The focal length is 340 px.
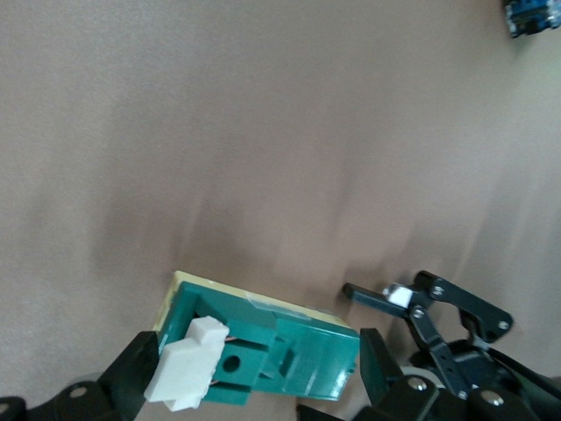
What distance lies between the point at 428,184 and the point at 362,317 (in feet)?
0.36

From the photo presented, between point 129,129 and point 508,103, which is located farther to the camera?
point 508,103

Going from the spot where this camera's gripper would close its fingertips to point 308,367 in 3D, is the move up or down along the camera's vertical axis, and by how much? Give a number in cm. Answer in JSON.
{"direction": "down", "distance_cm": 2.9}

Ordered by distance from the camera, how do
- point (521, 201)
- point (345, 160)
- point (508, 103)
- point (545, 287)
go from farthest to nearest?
1. point (545, 287)
2. point (521, 201)
3. point (508, 103)
4. point (345, 160)

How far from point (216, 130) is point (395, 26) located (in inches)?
5.27

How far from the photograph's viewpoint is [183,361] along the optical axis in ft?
0.45

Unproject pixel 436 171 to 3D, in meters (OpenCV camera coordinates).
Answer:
(0.113, -0.030, 0.249)

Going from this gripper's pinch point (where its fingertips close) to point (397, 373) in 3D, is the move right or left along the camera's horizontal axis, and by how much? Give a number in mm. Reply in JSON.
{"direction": "right", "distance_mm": 50}

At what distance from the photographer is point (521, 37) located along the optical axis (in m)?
0.26

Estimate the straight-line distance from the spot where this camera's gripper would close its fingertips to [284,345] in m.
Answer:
0.03

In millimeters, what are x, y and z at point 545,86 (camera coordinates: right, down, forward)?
(219, -105, 280)

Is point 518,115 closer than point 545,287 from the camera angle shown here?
Yes

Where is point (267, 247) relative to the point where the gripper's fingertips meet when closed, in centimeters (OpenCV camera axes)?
(0.2, -3.8, 4.2)

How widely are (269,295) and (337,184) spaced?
8.2cm

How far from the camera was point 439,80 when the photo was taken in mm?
235

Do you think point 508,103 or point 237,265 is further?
point 508,103

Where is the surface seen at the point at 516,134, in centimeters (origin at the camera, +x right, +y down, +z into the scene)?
(19.3, -6.4, 27.7)

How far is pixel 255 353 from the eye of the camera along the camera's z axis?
6.34 inches

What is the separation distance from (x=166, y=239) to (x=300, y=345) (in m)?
0.09

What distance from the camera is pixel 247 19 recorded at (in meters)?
0.18

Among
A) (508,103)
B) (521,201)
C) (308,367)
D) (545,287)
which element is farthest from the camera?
(545,287)

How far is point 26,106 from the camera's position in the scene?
5.79 inches

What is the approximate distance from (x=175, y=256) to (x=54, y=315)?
6.3 centimetres

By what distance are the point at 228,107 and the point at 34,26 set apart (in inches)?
3.48

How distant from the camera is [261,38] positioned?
18.2 cm

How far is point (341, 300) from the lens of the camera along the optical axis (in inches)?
9.28

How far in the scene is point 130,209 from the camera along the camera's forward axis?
0.17 m
